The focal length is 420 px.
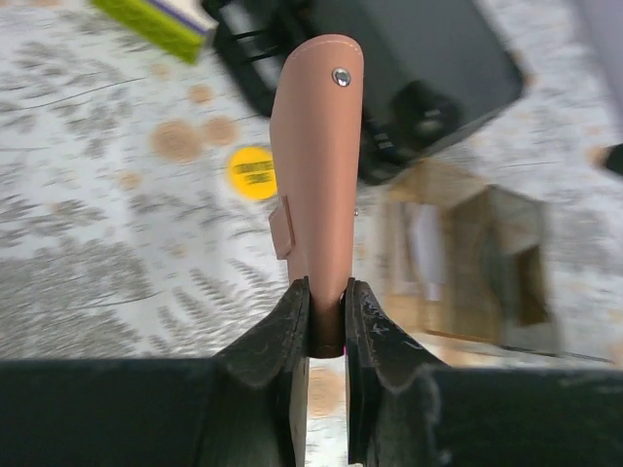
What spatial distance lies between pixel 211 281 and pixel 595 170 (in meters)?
0.596

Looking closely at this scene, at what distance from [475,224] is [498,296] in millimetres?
87

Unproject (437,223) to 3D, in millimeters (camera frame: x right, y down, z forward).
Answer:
(136, -11, 443)

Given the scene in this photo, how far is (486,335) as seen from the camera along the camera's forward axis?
415 mm

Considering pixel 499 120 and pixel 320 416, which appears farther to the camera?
pixel 499 120

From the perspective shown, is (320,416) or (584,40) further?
(584,40)

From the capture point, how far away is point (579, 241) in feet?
1.768

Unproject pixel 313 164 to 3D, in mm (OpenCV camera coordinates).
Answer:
(1, -21, 129)

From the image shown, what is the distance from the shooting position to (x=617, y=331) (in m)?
0.513

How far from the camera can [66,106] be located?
33.3 centimetres

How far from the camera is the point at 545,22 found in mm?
689

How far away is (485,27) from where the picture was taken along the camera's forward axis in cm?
42.2

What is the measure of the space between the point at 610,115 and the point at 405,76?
57.2 centimetres

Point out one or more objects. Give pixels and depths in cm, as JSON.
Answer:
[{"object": "table", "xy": [50, 254], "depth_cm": 29.7}, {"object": "flat salmon-pink card holder", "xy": [315, 175], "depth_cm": 12.9}]

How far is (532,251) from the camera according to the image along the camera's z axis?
435 mm

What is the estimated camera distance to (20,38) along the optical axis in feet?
1.102

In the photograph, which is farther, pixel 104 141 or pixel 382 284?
pixel 382 284

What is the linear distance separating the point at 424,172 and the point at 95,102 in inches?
11.76
